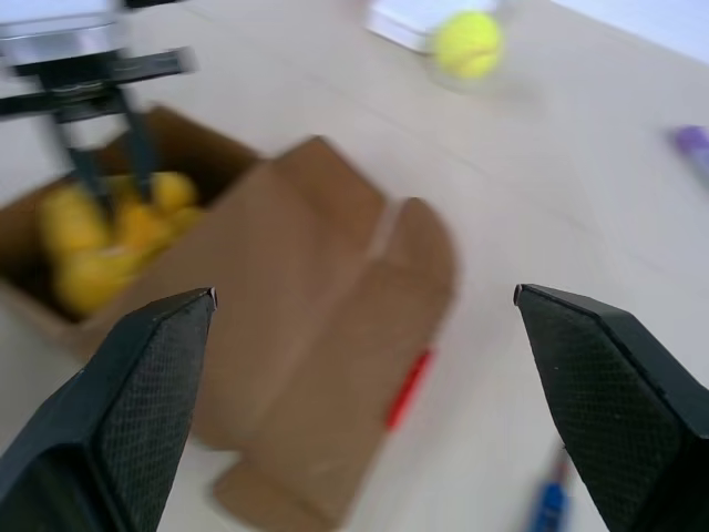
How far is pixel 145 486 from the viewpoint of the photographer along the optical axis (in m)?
0.067

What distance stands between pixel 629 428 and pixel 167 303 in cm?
8.4

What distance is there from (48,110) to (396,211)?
20.8cm

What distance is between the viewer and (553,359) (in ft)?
0.287

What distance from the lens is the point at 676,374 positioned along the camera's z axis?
62 mm

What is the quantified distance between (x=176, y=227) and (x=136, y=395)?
0.561 ft

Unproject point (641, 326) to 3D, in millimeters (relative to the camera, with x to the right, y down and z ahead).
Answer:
(49, 10, 71)

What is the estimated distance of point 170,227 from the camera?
0.219 meters

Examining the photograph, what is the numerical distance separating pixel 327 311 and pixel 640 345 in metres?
0.204

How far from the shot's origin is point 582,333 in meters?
0.074

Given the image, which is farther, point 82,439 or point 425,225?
point 425,225

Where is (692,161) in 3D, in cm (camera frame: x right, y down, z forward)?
(30.7, -9.1, 38.4)

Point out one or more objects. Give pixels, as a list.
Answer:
- box (299, 276)

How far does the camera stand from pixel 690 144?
39.6cm

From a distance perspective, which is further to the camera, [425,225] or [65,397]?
[425,225]

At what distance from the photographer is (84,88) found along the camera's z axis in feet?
0.592

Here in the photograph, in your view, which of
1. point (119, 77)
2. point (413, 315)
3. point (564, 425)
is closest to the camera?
point (564, 425)

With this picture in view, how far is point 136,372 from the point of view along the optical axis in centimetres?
6.3
